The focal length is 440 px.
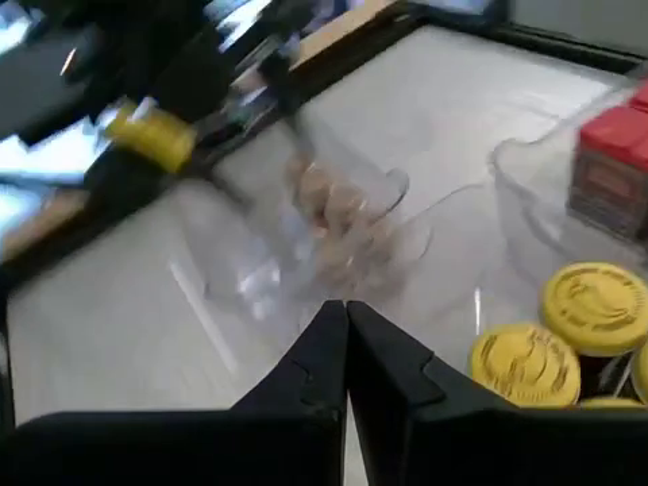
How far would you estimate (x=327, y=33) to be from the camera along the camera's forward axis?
0.745 m

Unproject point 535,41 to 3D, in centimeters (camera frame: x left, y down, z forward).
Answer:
(-27.0, -25.9, 56.8)

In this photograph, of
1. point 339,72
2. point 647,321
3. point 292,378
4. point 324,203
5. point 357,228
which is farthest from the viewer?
point 339,72

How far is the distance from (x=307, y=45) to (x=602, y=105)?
45.7 cm

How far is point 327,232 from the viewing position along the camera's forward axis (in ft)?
1.303

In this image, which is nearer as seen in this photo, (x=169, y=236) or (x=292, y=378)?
(x=292, y=378)

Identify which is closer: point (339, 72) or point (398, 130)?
point (398, 130)

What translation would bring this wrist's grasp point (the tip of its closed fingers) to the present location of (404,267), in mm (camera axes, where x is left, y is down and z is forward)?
(-67, 5, 301)

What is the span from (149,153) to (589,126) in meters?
0.322

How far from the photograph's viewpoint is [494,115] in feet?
1.694

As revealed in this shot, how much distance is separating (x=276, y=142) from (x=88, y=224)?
27.6 centimetres

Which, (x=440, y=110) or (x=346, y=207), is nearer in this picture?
(x=346, y=207)

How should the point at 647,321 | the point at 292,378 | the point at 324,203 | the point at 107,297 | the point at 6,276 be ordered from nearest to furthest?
the point at 292,378 → the point at 647,321 → the point at 324,203 → the point at 107,297 → the point at 6,276

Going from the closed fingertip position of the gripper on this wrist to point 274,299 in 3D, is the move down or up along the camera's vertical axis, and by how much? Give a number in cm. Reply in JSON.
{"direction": "down", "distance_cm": 3.6}

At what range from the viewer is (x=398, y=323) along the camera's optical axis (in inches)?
14.75

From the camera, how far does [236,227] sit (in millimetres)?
513

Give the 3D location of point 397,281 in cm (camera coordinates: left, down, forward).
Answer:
(-6.6, 3.5, 40.2)

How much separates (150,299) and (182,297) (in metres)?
0.042

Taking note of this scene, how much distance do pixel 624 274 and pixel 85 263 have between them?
55.6cm

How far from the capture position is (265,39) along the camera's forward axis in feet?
0.901

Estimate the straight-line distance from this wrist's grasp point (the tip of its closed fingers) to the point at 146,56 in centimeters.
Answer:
22.4

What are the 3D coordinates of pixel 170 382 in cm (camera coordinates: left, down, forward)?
(14.1, 12.8, 39.6)

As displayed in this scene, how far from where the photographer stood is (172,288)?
0.476 m

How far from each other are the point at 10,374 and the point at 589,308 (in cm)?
54.0

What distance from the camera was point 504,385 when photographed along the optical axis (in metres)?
0.208

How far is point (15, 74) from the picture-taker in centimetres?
97.8

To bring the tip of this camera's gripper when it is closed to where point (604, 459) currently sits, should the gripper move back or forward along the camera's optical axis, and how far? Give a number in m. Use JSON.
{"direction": "back", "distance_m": 0.073}
